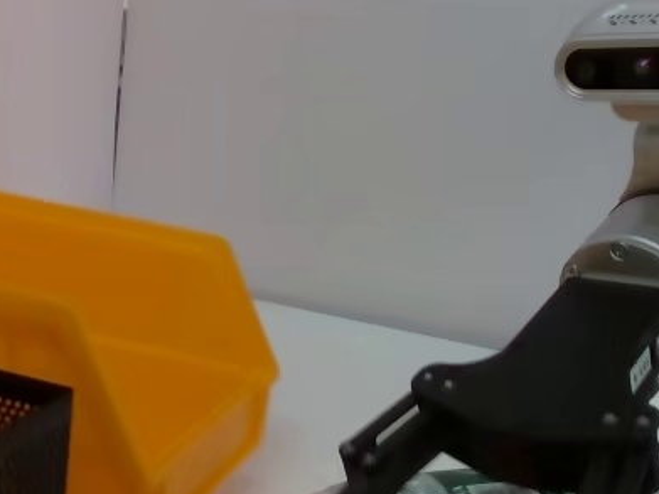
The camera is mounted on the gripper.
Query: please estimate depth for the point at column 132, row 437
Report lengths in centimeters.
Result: 36.4 cm.
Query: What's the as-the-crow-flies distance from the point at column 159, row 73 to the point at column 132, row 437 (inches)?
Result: 20.1 in.
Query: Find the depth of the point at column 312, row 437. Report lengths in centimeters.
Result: 57.5 cm.
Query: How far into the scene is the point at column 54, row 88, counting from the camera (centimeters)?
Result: 75.0 cm.
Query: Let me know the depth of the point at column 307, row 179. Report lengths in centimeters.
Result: 81.4 cm.
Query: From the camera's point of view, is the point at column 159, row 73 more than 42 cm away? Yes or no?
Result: Yes.
